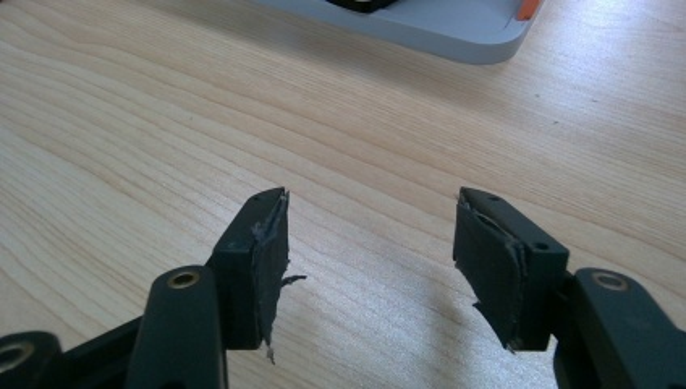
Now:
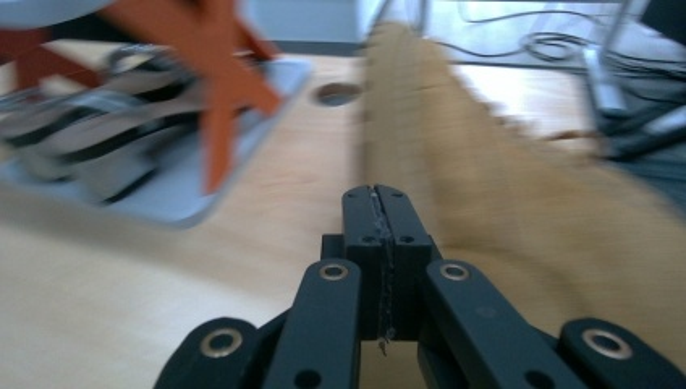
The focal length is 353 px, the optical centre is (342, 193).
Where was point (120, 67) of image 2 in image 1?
out of view
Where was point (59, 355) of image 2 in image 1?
[344, 198]
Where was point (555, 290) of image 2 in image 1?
out of view
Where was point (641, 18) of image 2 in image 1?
out of view
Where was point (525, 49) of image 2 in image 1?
out of view
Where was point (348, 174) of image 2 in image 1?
out of view
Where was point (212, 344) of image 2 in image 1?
on the gripper
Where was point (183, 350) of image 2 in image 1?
on the gripper
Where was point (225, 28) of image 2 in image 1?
out of view
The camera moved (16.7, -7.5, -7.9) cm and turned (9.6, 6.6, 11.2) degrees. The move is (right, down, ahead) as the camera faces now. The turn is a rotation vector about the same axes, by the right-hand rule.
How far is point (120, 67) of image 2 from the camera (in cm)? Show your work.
Match in image 1: out of view, so can't triangulate
Depth by eye ≈ 43.1 cm
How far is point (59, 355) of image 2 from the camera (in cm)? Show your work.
Match in image 1: (344, 198)
Lens distortion: small
Without the rotation = (344, 198) rotated by (-9.6, -6.6, -11.2) degrees = (310, 261)
Shift in x = 310 − 59 = 251 px
Pixels from centre = 310 − 342 = -32 px
Depth = (focal length × move right − pixels from centre × move ahead) ÷ shift = (353 × 16.7 − (-32) × (-7.9)) ÷ 251 = (5895.1 − 252.8) ÷ 251 = 5642.3 ÷ 251 = 22.5 cm
